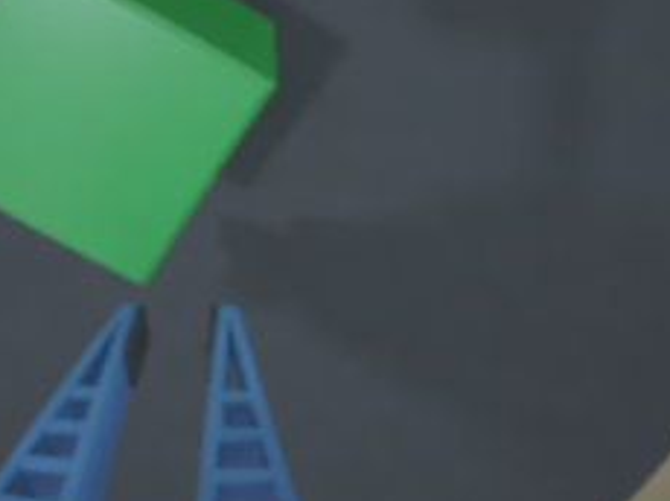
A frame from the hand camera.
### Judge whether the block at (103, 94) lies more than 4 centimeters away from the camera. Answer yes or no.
Yes

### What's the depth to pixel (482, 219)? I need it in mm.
181 millimeters

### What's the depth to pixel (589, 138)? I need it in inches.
6.6 inches

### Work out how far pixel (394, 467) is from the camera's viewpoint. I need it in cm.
26.0 centimeters

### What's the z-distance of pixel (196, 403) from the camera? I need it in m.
0.219 meters

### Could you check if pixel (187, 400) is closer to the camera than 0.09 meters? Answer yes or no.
No

